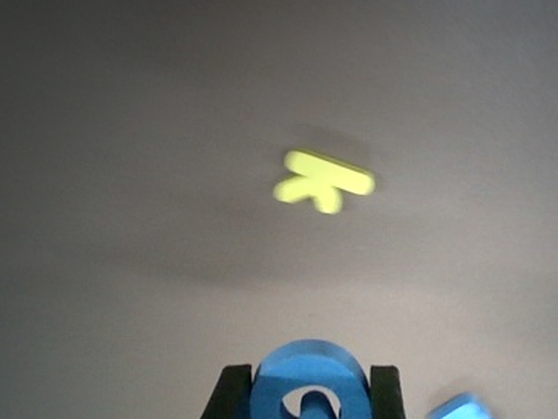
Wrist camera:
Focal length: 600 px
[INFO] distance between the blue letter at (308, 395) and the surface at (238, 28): 13.6 centimeters
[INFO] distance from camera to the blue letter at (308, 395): 15.6 centimeters
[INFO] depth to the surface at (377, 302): 25.7 centimeters
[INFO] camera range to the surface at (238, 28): 22.2 centimeters
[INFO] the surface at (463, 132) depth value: 22.4 centimeters
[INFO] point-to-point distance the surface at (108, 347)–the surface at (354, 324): 11.5 centimeters
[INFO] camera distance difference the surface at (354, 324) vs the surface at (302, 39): 4.2 centimeters
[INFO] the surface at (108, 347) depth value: 28.6 centimeters
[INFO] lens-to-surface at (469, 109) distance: 22.0 centimeters
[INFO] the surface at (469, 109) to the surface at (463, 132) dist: 0.9 centimeters
